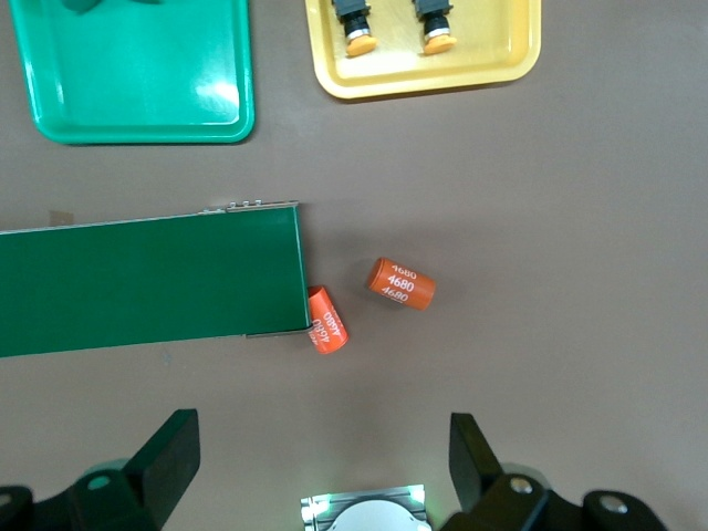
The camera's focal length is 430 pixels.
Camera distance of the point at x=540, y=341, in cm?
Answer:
63 centimetres
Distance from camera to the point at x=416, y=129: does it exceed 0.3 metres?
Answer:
yes
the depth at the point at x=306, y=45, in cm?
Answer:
51 centimetres
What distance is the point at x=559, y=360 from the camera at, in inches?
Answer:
25 inches
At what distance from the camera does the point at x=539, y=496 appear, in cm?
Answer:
10 centimetres
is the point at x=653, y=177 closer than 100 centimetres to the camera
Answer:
yes
